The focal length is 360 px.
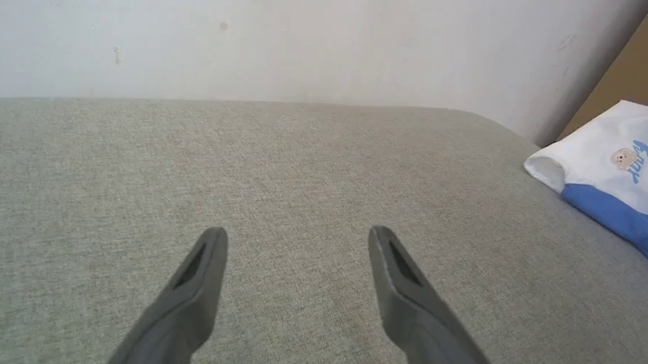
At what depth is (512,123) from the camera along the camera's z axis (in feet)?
3.086

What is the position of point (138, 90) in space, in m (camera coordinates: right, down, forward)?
(-0.249, -0.123, 0.487)

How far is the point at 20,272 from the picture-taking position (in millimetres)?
147

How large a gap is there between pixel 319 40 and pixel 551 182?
14.69 inches

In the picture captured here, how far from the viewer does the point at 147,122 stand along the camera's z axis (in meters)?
0.295

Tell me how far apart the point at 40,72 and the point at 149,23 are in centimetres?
14.1

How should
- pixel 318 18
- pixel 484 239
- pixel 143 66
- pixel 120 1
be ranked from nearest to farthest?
pixel 484 239, pixel 120 1, pixel 143 66, pixel 318 18

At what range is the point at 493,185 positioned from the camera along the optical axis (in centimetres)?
35.5

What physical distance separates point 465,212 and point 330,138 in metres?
0.137

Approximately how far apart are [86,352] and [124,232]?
0.066m

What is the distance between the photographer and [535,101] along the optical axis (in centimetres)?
93.0

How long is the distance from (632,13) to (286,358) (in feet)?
3.844

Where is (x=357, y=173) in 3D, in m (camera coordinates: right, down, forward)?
(0.027, -0.006, 0.296)

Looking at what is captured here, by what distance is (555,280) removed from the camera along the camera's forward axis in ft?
0.825

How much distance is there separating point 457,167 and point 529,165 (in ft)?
0.385

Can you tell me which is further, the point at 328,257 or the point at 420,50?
the point at 420,50

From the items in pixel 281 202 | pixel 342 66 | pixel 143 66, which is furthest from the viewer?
pixel 342 66

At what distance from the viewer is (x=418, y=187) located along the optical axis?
303 millimetres

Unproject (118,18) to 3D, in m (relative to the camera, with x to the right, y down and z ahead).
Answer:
(-0.243, -0.194, 0.433)

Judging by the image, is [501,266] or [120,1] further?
[120,1]

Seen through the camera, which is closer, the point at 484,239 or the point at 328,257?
the point at 328,257

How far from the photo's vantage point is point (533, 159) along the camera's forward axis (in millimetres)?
420

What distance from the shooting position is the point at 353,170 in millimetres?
299
